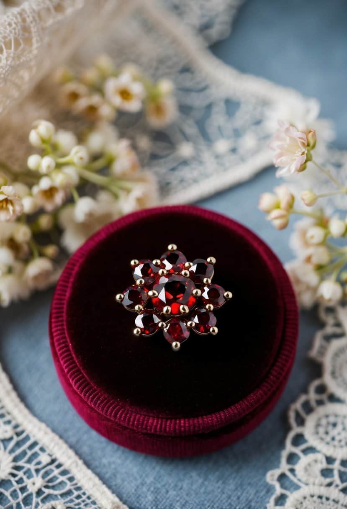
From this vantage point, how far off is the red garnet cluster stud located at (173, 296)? 14.5 centimetres
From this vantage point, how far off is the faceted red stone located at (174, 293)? 14.5 centimetres
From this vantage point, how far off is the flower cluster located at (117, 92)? 18.0 centimetres
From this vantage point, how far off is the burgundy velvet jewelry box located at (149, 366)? 14.7 centimetres
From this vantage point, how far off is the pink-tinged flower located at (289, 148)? 15.0 centimetres
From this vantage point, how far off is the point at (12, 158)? 17.6 centimetres
